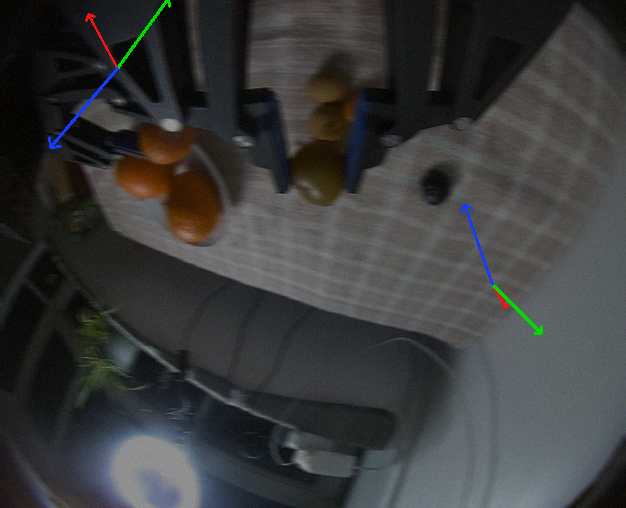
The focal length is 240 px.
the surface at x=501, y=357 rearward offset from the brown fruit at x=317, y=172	11.4 cm
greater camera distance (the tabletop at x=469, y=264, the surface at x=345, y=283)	The surface at x=345, y=283
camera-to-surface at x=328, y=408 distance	37.5 cm
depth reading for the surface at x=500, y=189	14.7 cm
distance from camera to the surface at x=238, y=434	90.5 cm
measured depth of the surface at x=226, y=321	47.7 cm
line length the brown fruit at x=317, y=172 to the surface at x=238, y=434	133.0 cm
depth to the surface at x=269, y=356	43.7 cm
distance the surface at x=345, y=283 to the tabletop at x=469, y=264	15.2 cm
